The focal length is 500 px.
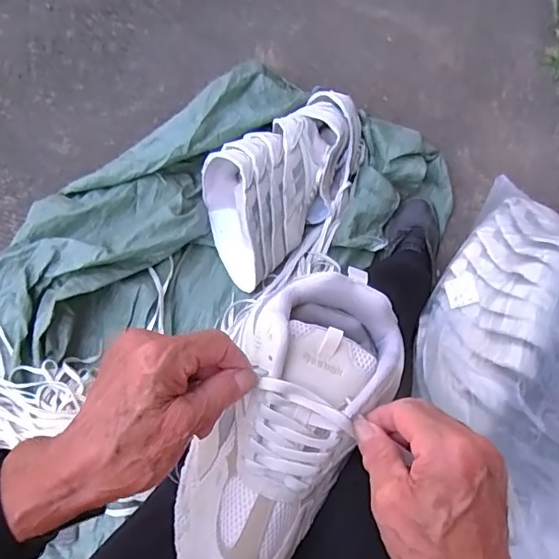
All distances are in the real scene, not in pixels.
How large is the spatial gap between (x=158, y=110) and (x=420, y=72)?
0.56 m

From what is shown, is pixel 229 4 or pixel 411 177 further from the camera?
pixel 229 4

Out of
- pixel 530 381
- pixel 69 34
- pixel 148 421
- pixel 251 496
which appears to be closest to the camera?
pixel 148 421

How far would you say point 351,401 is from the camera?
34.0 centimetres

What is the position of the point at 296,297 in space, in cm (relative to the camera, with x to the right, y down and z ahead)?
(1.3, 1.4, 37.5)

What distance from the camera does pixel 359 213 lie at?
845 mm

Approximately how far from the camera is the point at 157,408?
270 mm

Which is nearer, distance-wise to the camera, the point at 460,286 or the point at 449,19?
the point at 460,286

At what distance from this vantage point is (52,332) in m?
0.75

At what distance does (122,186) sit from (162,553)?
2.185ft

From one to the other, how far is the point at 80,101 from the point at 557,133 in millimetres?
966

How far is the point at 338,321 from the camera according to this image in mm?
395

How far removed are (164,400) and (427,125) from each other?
904 millimetres

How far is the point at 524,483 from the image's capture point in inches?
22.70

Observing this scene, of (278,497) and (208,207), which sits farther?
(208,207)

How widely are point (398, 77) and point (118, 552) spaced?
1.01 metres

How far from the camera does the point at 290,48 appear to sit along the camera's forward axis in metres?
1.10

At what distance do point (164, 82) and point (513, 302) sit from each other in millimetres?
795

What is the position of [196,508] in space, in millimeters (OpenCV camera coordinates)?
(-59, 165, 358)

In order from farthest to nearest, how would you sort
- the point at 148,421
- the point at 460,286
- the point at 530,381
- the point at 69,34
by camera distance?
the point at 69,34 > the point at 460,286 > the point at 530,381 > the point at 148,421

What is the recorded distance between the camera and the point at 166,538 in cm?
36.5

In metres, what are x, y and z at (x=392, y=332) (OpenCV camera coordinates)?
(0.085, 0.040, 0.375)

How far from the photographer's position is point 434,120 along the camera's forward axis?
3.333 ft
